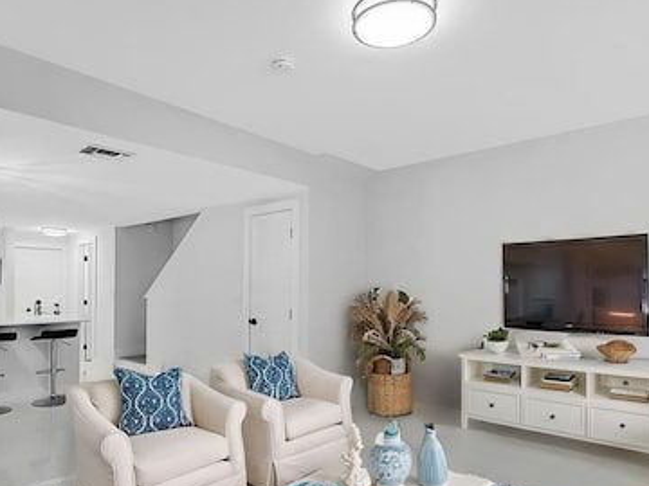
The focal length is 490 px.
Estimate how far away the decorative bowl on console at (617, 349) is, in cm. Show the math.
Edge pixels: (596, 349), (637, 349)
Actual size: about 29.8 cm
Apparent size = 637 - 596 = 41 px
Depth = focal length * actual size / apparent size = 490 * 29.8 / 41 = 356.1 cm
